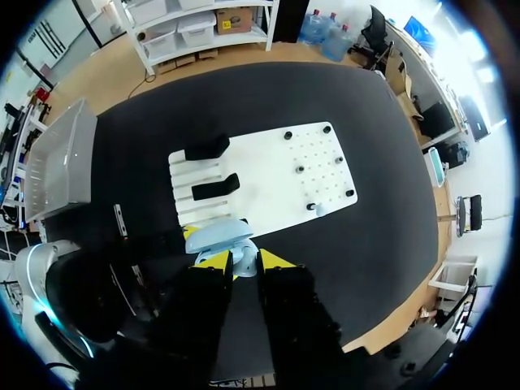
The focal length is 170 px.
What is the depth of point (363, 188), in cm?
27.3
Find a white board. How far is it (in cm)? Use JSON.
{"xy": [273, 195], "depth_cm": 25.5}
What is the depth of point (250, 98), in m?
0.29
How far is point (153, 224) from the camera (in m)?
0.24
